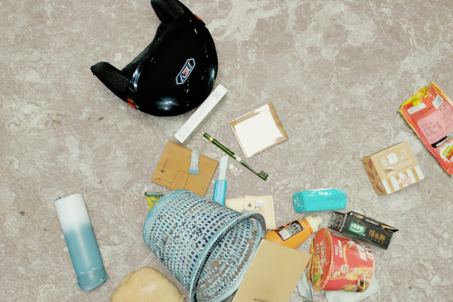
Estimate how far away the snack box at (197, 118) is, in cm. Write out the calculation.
Opposite edges: (225, 88), (178, 141)
True size parallel to the image plane ≈ 16.5 cm
Size in pixels = √((225 − 178)² + (141 − 88)²) = 71 px
Focal length ≈ 410 px
Depth = focal length × true size ÷ size in pixels = 410 × 16.5 ÷ 71 = 95.3 cm
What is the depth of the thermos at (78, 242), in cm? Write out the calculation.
Opposite edges: (66, 196), (94, 288)
True size parallel to the image plane ≈ 21.9 cm
Size in pixels = √((94 − 66)² + (288 − 196)²) = 96 px
Depth = focal length × true size ÷ size in pixels = 410 × 21.9 ÷ 96 = 93.5 cm
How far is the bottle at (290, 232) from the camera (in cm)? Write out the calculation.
Opposite edges: (265, 239), (321, 217)
True size parallel to the image plane ≈ 13.9 cm
Size in pixels = √((321 − 265)² + (239 − 217)²) = 60 px
Depth = focal length × true size ÷ size in pixels = 410 × 13.9 ÷ 60 = 95.0 cm
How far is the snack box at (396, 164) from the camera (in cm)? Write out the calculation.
Opposite edges: (369, 179), (415, 159)
True size parallel to the image plane ≈ 11.8 cm
Size in pixels = √((415 − 369)² + (179 − 159)²) = 50 px
Depth = focal length × true size ÷ size in pixels = 410 × 11.8 ÷ 50 = 96.8 cm
